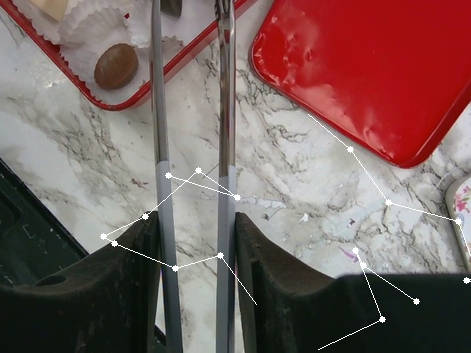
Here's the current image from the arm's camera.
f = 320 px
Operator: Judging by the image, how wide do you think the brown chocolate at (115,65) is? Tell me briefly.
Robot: The brown chocolate at (115,65) measures 3 cm across.
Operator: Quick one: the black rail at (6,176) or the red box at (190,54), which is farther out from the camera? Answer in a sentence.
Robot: Out of the red box at (190,54) and the black rail at (6,176), the one further from the camera is the black rail.
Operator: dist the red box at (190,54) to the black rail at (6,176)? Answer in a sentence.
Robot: The 3D distance between the red box at (190,54) and the black rail at (6,176) comes to 18 cm.
